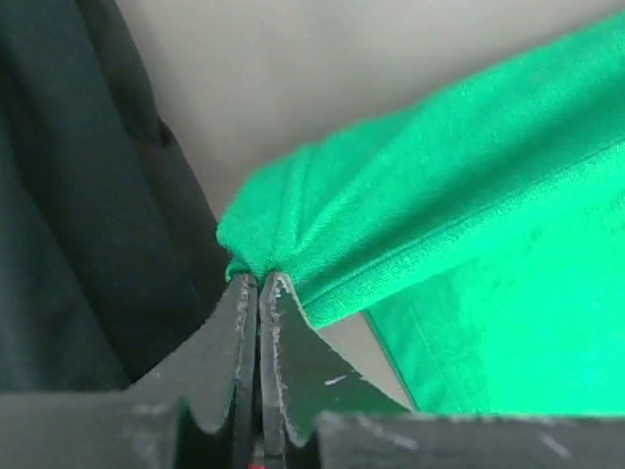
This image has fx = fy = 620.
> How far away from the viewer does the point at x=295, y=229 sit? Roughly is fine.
6 inches
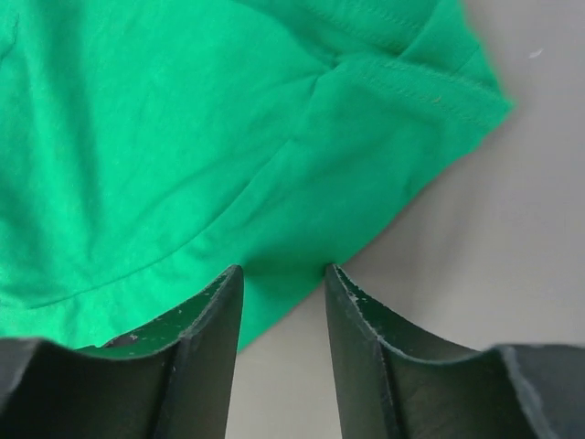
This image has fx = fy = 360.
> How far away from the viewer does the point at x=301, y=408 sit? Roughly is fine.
7 inches
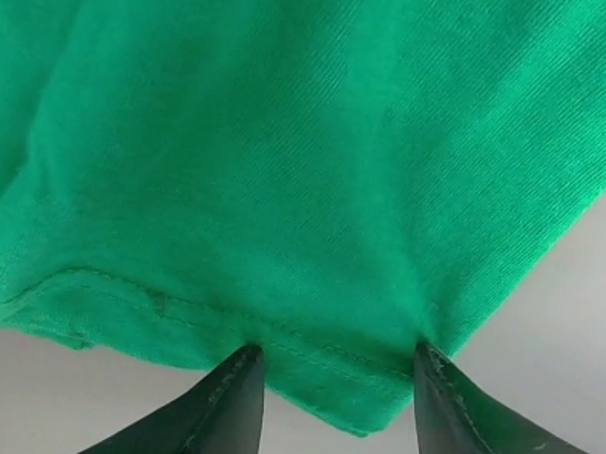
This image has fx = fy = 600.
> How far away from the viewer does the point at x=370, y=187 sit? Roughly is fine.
5 inches
